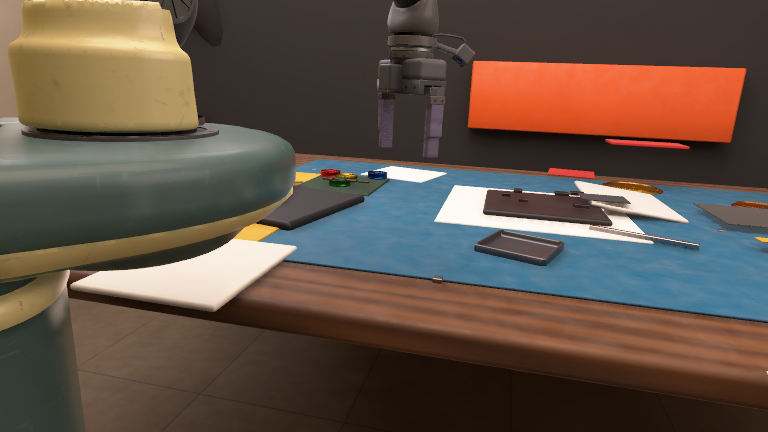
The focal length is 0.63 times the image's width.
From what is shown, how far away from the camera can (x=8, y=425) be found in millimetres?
293

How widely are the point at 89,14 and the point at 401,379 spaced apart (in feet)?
5.318

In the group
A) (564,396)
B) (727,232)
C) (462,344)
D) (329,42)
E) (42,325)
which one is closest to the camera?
(42,325)

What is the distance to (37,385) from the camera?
30.9 cm

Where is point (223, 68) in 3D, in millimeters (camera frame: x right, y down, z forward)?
(-736, -676, 2255)

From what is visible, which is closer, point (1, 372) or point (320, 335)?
point (1, 372)

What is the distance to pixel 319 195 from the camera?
3.939 feet

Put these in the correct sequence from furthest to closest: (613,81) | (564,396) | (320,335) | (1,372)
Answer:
(613,81) > (564,396) > (320,335) > (1,372)

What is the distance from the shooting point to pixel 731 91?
174.6 centimetres

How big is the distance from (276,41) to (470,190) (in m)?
1.255

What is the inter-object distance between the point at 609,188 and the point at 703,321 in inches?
33.09

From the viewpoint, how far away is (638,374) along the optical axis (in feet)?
1.828

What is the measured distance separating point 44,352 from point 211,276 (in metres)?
0.392

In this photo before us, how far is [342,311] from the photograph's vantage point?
0.638m

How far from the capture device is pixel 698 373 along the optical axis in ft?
1.778

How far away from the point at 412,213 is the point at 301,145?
124.5 cm

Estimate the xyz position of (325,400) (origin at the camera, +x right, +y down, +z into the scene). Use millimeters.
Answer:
(-193, 607, 1619)

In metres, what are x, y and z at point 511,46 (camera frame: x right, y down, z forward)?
(0.504, -0.670, 1.946)

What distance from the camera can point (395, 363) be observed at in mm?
1855

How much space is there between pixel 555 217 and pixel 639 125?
3.286 feet

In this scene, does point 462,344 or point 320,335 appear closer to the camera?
point 462,344

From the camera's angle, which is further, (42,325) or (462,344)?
(462,344)

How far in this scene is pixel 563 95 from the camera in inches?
73.96
